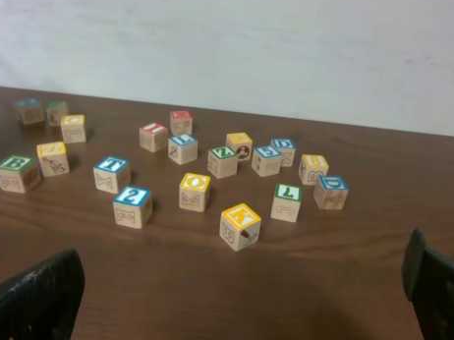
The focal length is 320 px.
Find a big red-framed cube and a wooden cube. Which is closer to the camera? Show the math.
Big red-framed cube: pixel (152, 133), depth ≈ 44.7 cm
Wooden cube: pixel (240, 221), depth ≈ 30.9 cm
Compare the depths: 30.9 < 44.7
Answer: wooden cube
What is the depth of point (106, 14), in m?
0.54
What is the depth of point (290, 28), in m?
0.54
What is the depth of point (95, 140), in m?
0.48
